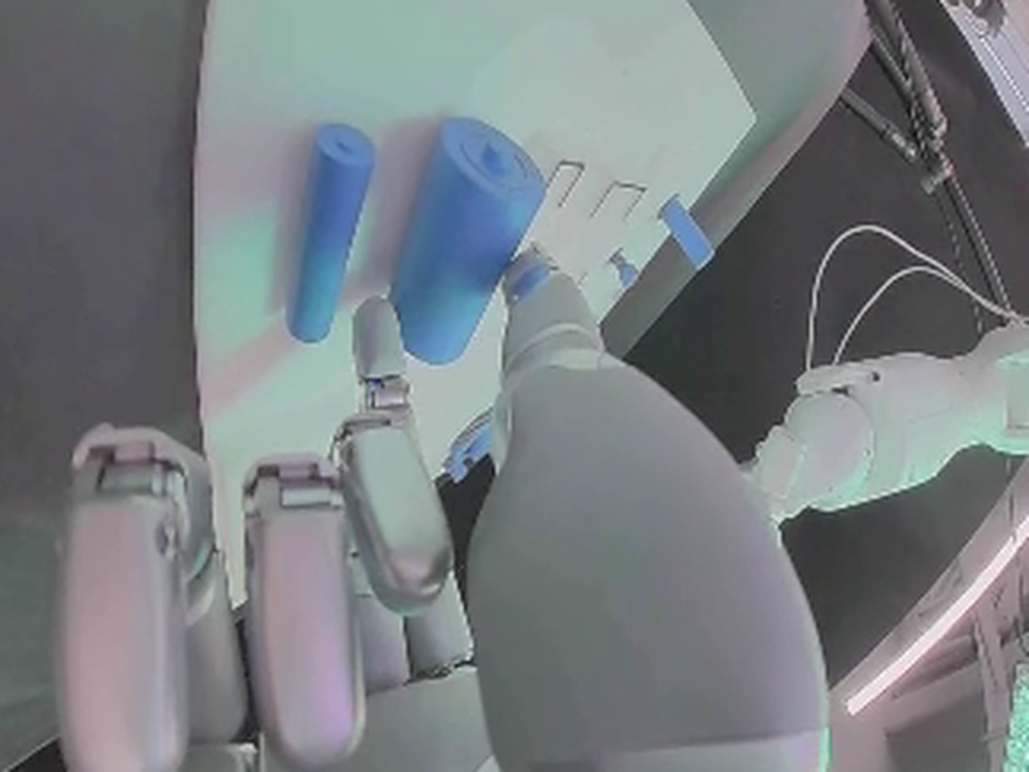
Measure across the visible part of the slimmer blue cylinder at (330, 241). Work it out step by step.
True span: about 4.9 cm
Edge pixels: (317, 340), (346, 129)
Span in the image = sqrt((346 - 317)^2 + (340 - 129)^2) = 213 px
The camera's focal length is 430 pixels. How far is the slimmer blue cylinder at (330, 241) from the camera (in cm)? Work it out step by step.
Depth = focal length * true span / span in the image = 430 * 4.9 / 213 = 9.9 cm
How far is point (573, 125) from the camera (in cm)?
14.3
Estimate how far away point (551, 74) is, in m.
0.116
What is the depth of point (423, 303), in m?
0.125
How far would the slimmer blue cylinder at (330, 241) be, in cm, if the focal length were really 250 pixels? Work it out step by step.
Depth = focal length * true span / span in the image = 250 * 4.9 / 213 = 5.8 cm
